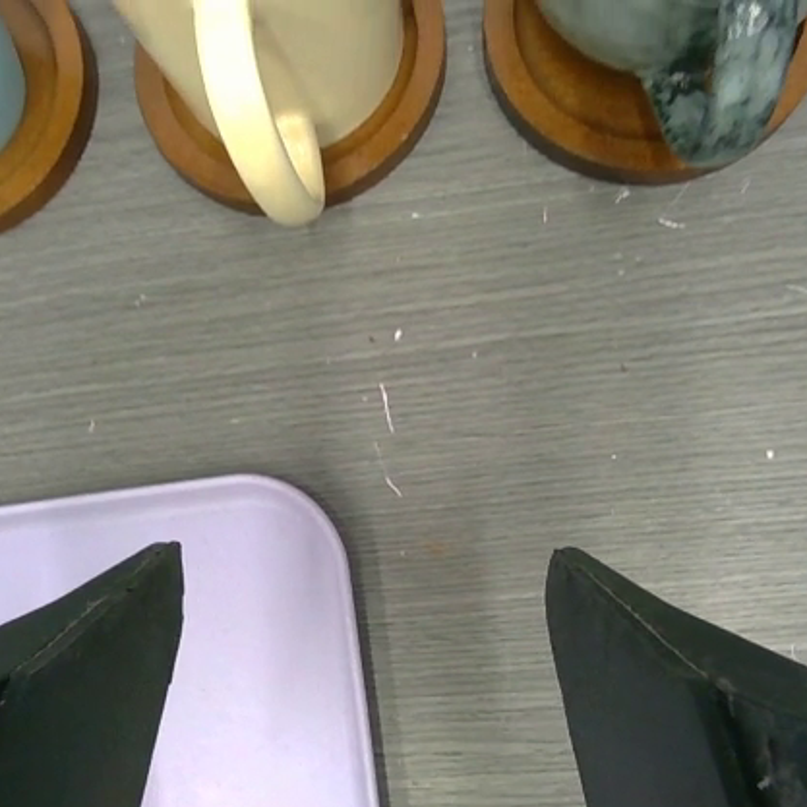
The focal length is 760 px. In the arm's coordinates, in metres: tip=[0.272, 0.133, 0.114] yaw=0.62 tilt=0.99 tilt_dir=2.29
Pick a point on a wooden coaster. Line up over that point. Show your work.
Wooden coaster: at (583, 111)
Going straight down, the gripper lands at: (416, 561)
Gap right in the image ≈ 0.056 m
Gap up in the image ≈ 0.143 m
Image right, in the arm's axes = (cos(yaw), sin(yaw)) = (cos(0.62), sin(0.62)) = (0.814, 0.581)
Image up, in the arm's axes = (-sin(yaw), cos(yaw)) = (-0.581, 0.814)
Move = gap right · image right + gap up · image up = 0.056 · (0.814, 0.581) + 0.143 · (-0.581, 0.814) = (-0.037, 0.149) m
New position = tip + move = (0.272, 0.133) + (-0.037, 0.149) = (0.235, 0.282) m
Distance to move = √((-0.037)² + 0.149²) = 0.154 m
Lined up to begin with (within 0.02 m)? 0.154 ≥ 0.02, so no
